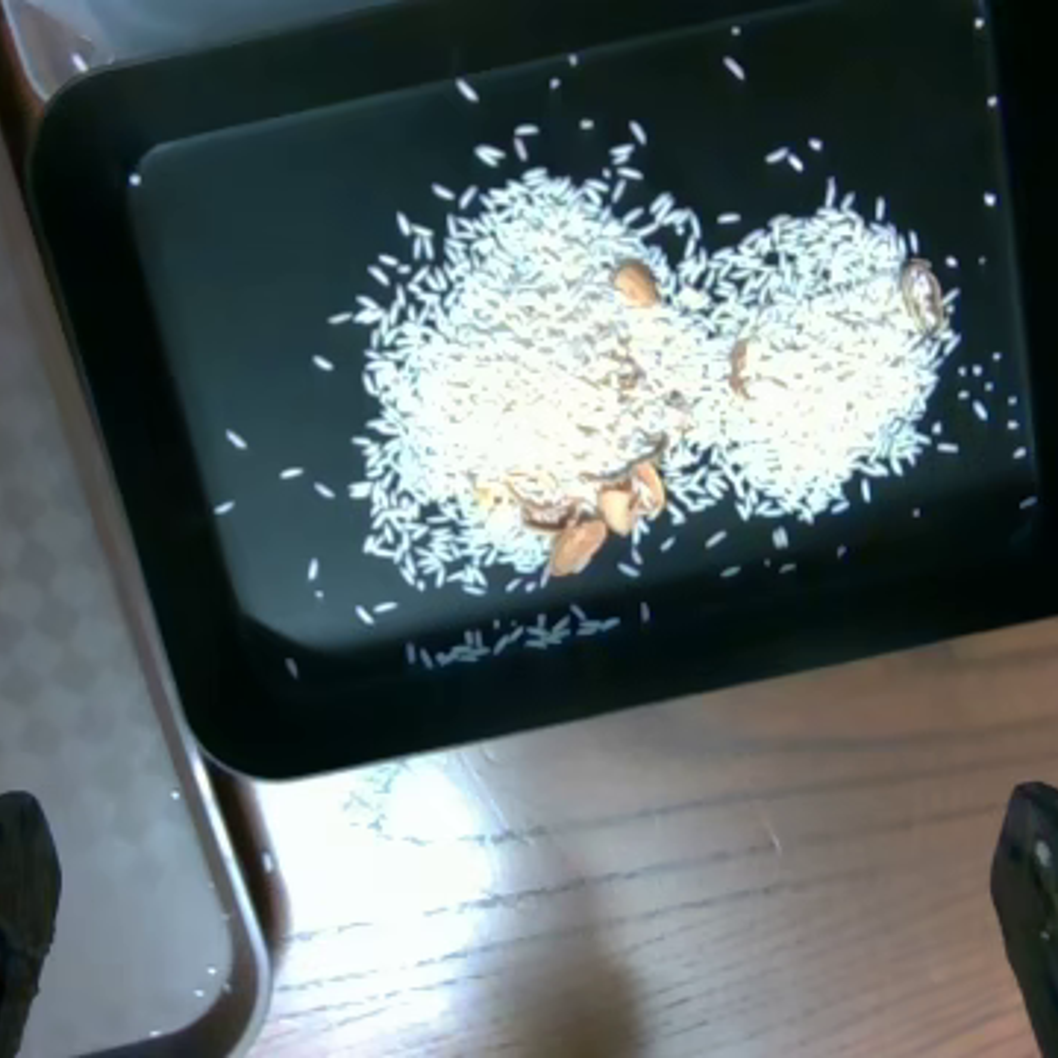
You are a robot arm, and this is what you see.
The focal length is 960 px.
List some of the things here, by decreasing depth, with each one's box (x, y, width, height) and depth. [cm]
brown nut: [550, 520, 58, 56], 29.0 cm
brown nut: [520, 503, 59, 29], 28.5 cm
brown nut: [632, 461, 35, 59], 28.5 cm
brown nut: [597, 485, 38, 53], 28.5 cm
brown nut: [899, 259, 47, 73], 28.0 cm
brown nut: [614, 259, 47, 50], 27.2 cm

